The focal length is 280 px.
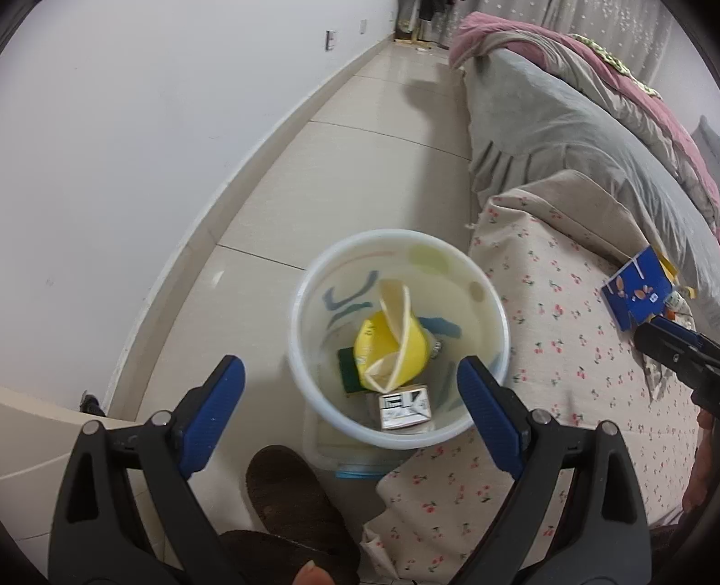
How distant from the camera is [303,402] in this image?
46.0cm

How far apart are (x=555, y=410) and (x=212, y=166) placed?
2.212 ft

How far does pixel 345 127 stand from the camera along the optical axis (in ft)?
2.759

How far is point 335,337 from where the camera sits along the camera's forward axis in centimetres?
38.1

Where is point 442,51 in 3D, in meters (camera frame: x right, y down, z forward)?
(0.751, -2.095, 1.685)

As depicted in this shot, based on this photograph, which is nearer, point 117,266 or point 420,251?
point 420,251

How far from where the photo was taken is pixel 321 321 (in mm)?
303

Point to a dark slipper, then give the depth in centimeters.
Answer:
[289, 493], 31.9 centimeters

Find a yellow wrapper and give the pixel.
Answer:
(397, 348)

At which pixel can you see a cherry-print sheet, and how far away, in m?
(567, 361), 0.205 m

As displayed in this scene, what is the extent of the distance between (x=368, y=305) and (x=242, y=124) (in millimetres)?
519

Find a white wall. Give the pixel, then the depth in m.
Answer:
[135,155], 0.282 m

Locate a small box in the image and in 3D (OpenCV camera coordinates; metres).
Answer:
(404, 404), at (0.041, 0.102, 0.240)

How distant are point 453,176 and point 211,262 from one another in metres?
0.712

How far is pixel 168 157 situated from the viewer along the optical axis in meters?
0.356

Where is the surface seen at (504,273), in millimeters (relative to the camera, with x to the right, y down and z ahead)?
(151, -19, 265)

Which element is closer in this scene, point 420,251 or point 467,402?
point 467,402

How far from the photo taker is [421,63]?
1.358m

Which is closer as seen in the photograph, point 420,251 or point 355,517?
point 420,251

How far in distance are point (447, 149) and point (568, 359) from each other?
853 mm

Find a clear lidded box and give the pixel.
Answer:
(343, 462)

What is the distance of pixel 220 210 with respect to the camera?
55.2 cm

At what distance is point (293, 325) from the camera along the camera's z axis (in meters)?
0.201
